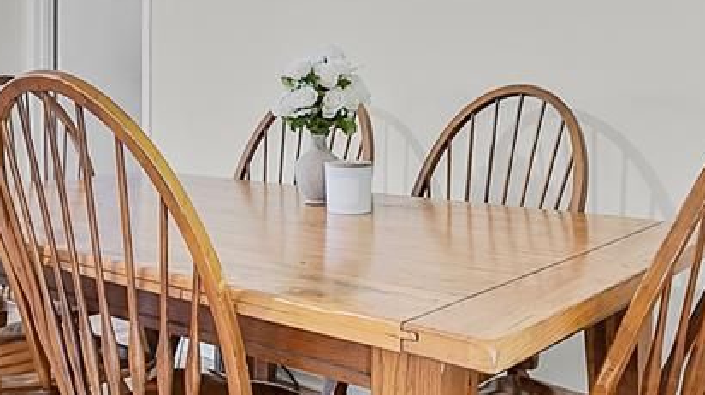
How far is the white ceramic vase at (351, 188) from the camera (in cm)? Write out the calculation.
Edges: (348, 161), (348, 215)
Real size ≈ 12.0 cm
Size in pixels = 215 − 161 = 54 px
Focal length ≈ 920 px
Depth = focal length × real size / size in pixels = 920 × 12.0 / 54 = 204.4 cm
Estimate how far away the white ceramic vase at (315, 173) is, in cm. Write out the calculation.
Edges: (323, 135), (306, 203)
Real size ≈ 16.7 cm
Size in pixels = √((323 − 306)² + (203 − 135)²) = 70 px
Depth = focal length × real size / size in pixels = 920 × 16.7 / 70 = 219.5 cm
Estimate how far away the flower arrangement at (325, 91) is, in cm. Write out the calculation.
Edges: (276, 98), (368, 97)
Real size ≈ 19.8 cm
Size in pixels = √((368 − 276)² + (98 − 97)²) = 92 px
Depth = focal length × real size / size in pixels = 920 × 19.8 / 92 = 198.0 cm
